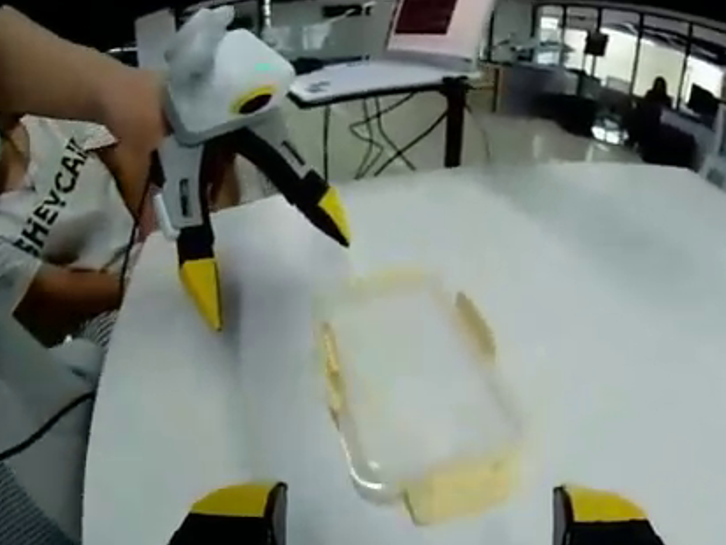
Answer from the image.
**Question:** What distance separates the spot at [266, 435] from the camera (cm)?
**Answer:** 21.0 centimetres

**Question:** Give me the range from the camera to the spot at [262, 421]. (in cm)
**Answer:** 21.8 centimetres

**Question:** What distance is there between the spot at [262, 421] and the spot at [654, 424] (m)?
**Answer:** 0.265 metres

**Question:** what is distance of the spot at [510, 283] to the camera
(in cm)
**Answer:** 31.2 centimetres

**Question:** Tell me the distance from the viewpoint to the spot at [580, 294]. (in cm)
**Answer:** 29.3 centimetres

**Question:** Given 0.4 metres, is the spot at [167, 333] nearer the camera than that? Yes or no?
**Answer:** yes

